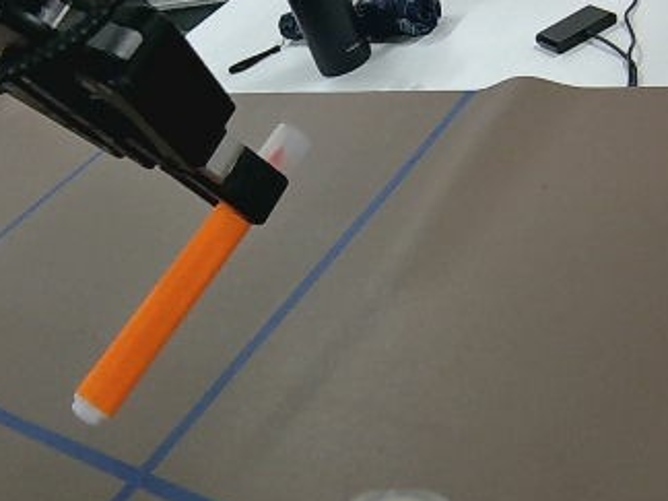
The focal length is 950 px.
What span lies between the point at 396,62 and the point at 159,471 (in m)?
0.68

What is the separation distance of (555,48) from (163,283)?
0.73m

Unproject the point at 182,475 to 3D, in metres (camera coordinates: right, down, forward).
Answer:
(-0.085, 0.126, 0.546)

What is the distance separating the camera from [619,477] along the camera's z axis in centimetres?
43.1

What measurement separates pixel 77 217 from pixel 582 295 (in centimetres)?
51.1

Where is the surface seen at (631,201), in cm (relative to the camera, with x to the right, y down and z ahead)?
(17.9, -3.0, 57.5)

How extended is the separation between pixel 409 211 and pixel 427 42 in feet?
1.71

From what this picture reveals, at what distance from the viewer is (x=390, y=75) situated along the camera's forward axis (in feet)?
3.60

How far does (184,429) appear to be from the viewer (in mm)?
576

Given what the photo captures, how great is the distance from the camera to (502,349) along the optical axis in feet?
1.71

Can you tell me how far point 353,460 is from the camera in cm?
50.2

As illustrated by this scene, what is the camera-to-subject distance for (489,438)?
0.48 metres

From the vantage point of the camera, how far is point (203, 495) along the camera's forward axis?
526 millimetres

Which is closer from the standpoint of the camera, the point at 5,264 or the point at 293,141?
the point at 293,141

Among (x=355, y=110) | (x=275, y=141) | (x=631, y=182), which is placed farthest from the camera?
(x=355, y=110)

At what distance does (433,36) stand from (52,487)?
2.437 ft

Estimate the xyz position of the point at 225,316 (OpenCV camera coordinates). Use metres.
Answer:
(-0.074, 0.044, 0.651)

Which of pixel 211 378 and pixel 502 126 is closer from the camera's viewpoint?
pixel 211 378

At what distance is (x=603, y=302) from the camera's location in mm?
519

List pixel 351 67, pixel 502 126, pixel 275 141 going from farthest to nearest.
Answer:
1. pixel 351 67
2. pixel 502 126
3. pixel 275 141

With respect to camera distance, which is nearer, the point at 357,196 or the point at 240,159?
the point at 240,159

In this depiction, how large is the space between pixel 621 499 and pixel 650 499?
0.040 feet

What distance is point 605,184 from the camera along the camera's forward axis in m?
0.60
